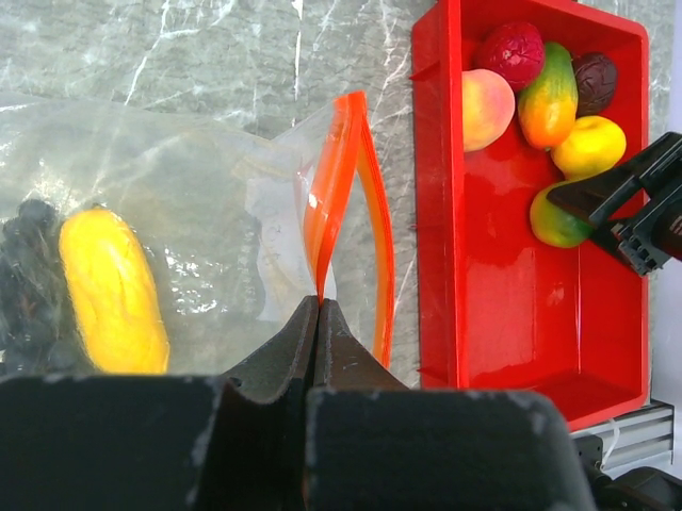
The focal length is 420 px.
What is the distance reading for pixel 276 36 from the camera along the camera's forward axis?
0.35 m

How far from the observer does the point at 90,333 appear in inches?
10.35

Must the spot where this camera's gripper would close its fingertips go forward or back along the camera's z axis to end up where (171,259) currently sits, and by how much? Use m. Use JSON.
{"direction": "forward", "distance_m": 0.173}

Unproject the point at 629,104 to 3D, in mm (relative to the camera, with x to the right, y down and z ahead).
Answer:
(334, -177, 475)

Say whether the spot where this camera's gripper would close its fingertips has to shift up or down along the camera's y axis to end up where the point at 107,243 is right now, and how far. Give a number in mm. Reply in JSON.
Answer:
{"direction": "up", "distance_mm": 27}

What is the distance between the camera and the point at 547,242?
0.48m

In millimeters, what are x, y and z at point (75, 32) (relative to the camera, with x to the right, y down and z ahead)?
(-186, -159, 290)

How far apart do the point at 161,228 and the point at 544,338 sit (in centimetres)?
45.2

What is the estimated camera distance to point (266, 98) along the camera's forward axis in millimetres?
353

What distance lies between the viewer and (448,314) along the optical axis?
36.9 cm

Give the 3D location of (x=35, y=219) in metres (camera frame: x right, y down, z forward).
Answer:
(-0.209, -0.026, 0.283)

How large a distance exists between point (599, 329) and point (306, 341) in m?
0.54

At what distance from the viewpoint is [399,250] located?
416mm

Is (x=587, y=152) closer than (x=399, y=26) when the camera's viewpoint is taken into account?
No

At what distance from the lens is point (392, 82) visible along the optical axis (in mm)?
407

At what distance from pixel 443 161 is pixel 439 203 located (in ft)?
0.13

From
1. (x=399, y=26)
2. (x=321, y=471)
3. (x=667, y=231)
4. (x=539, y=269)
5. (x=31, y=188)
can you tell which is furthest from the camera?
(x=539, y=269)

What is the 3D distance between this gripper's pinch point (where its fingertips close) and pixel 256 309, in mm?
216

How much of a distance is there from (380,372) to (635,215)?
390 millimetres

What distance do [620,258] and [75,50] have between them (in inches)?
20.24

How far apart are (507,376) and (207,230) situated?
37.6 centimetres

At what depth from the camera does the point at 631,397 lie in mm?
474

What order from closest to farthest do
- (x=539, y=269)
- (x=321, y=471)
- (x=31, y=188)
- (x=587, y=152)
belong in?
(x=321, y=471)
(x=31, y=188)
(x=587, y=152)
(x=539, y=269)

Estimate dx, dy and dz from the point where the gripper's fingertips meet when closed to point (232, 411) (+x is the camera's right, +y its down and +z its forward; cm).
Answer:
(-0.4, -0.3, -10.9)

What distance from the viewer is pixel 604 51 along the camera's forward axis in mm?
479

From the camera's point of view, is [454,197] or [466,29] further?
[466,29]

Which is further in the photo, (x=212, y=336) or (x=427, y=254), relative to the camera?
(x=427, y=254)
